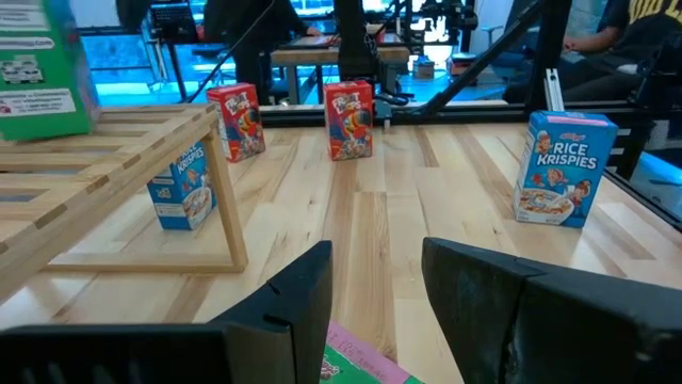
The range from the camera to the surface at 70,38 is 22.6 centimeters.
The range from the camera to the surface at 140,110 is 27.7 centimeters.
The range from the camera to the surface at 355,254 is 37.8 centimeters.
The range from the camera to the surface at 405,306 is 30.7 centimeters.
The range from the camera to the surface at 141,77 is 448.0 centimeters.
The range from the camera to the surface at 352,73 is 68.0 centimeters.
